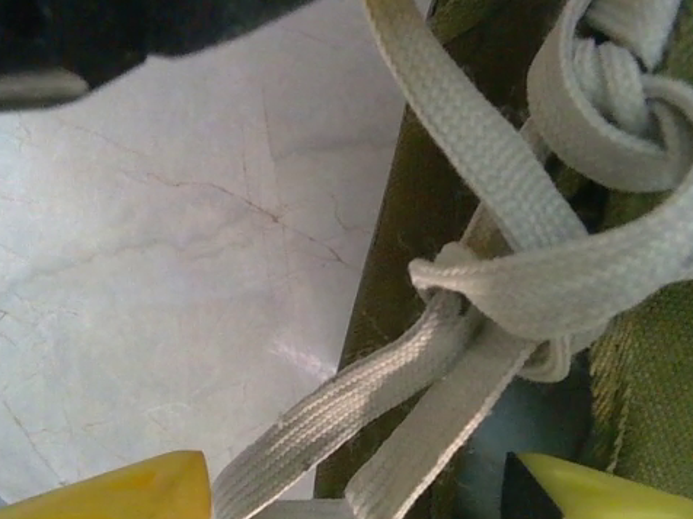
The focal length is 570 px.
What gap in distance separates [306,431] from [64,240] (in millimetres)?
147

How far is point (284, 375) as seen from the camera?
17.2 cm

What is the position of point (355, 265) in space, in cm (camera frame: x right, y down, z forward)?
(0.3, 0.2, 16.0)

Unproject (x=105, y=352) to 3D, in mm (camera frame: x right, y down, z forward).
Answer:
(-83, 32, 196)

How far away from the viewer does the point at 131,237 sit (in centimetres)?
18.6

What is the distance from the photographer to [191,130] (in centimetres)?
17.4

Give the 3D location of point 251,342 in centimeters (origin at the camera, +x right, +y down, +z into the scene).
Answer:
(-2.9, 2.5, 17.5)

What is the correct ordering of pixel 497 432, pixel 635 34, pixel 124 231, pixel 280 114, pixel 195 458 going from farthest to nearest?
1. pixel 124 231
2. pixel 280 114
3. pixel 497 432
4. pixel 195 458
5. pixel 635 34

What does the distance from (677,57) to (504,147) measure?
0.021 m

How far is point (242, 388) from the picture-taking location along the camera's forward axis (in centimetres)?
17.8

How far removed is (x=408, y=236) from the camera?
112 millimetres

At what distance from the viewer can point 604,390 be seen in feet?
0.284

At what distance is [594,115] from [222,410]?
150 mm

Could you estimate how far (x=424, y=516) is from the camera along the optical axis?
0.114 meters

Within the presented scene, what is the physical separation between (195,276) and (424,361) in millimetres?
112

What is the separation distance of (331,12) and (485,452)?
0.118 meters

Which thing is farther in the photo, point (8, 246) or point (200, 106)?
point (8, 246)

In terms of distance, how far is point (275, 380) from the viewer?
0.173 m

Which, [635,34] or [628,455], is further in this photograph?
[628,455]

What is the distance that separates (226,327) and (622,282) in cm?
13.6

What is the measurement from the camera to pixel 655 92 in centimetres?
6.3

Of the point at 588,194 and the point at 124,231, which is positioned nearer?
the point at 588,194

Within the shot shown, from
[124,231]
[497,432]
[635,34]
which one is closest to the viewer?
[635,34]
